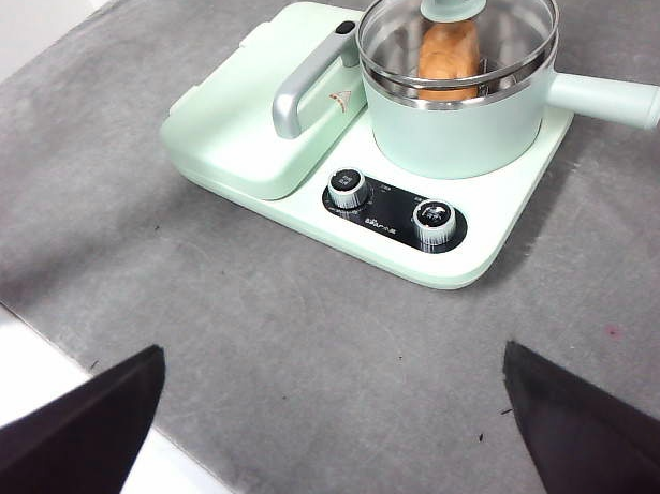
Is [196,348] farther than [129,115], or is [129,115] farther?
[129,115]

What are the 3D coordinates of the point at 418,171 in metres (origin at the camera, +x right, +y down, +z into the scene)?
(0.077, -0.066, 0.425)

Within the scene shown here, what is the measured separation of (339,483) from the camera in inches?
13.89

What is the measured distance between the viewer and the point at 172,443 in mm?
398

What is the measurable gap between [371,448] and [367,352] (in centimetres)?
7.5

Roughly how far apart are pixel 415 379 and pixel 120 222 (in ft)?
1.217

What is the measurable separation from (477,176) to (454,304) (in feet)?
0.368

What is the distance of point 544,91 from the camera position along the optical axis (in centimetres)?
37.2

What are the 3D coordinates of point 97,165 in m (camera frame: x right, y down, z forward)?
(-0.293, -0.103, 0.614)

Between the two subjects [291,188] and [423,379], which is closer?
[423,379]

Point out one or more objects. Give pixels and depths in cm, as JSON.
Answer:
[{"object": "dark grey table", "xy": [251, 343], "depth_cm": 43.1}]

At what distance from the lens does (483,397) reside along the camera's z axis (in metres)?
0.366

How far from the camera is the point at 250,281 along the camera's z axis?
0.469 metres

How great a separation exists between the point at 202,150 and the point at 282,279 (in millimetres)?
144

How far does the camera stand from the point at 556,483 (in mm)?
99

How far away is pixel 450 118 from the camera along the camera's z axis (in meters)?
0.364

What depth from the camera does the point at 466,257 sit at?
375 mm

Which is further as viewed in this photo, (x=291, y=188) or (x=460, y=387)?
(x=291, y=188)
